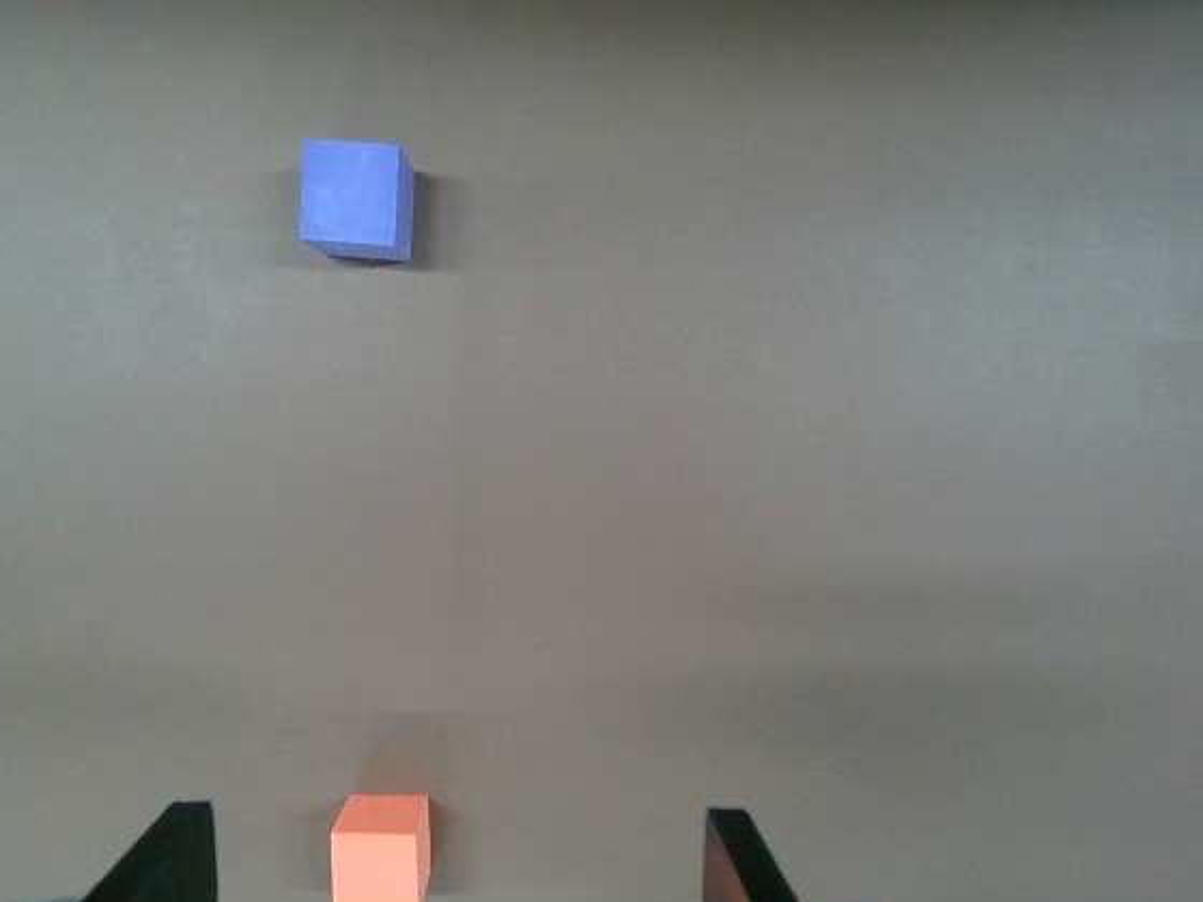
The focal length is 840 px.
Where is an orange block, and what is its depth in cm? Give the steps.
Position in the image: (379, 838)
Edges: (332, 855), (429, 855)
Size in the image = 429 − 332 = 97 px
Physical size ≈ 6.8 cm
Depth = focal length × physical size ÷ size in the image = 840 × 6.8 ÷ 97 = 58.9 cm
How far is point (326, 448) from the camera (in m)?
0.592
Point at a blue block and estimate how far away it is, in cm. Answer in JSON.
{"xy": [356, 181], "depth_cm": 50.7}
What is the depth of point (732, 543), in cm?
59.5
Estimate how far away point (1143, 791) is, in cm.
61.6
